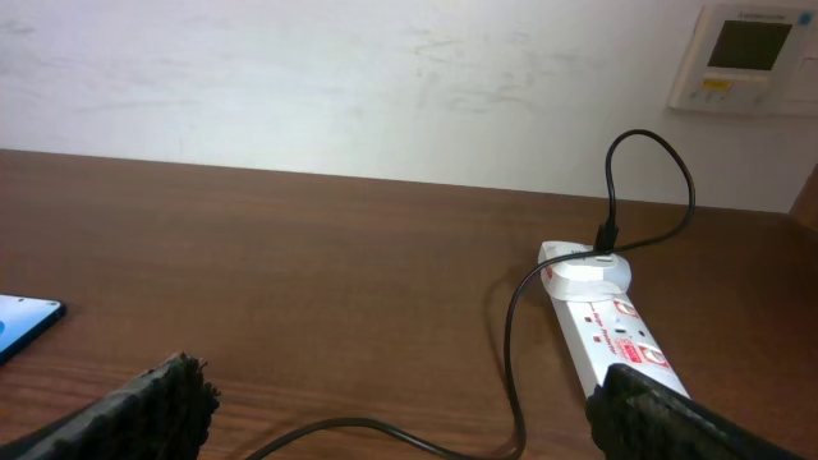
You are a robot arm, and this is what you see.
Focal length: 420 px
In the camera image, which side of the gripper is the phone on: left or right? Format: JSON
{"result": "left"}
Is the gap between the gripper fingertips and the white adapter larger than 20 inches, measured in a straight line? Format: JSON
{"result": false}
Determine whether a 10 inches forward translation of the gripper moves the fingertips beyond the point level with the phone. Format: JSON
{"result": true}
